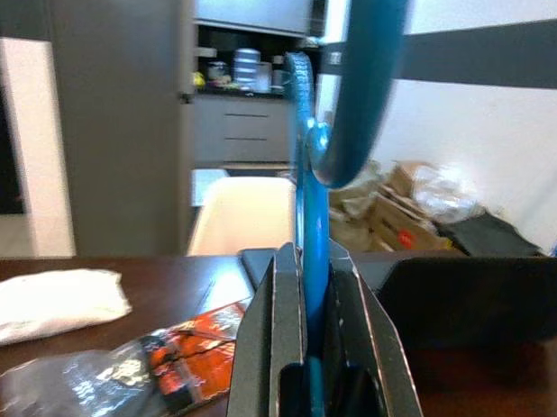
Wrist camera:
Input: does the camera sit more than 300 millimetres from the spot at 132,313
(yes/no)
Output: yes
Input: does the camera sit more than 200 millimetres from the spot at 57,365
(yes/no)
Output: yes
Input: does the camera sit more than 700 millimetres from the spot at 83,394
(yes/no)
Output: no
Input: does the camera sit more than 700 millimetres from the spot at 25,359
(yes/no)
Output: no
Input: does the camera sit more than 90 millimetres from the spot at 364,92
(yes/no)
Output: no
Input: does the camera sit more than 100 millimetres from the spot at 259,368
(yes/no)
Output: no
